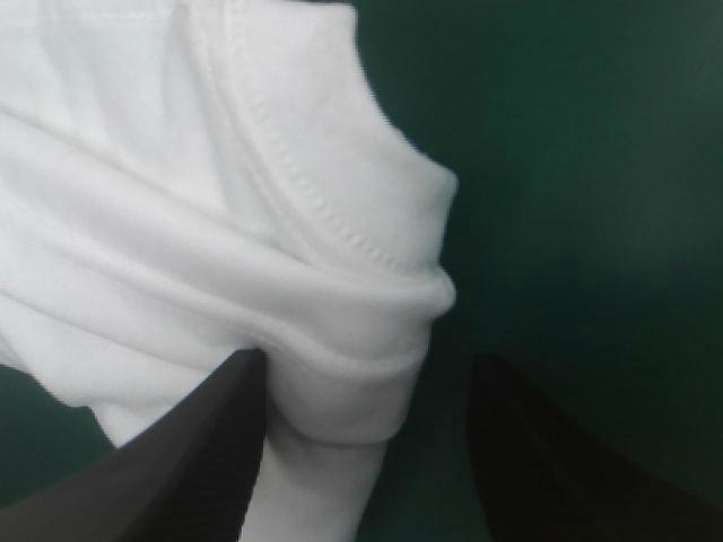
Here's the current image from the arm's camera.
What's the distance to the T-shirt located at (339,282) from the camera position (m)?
Estimated at 0.109m.
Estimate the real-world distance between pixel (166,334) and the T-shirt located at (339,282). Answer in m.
They're about 0.047m apart.
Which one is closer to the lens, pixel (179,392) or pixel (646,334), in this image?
pixel (646,334)
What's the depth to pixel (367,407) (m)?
Pixel (367,407) sits about 0.118m away.
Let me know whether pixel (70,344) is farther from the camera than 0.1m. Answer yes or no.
Yes.
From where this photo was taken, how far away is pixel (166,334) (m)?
About 0.129m from the camera.
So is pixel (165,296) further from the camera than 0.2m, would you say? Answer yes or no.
No.
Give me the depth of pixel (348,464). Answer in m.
It's 0.127m away.
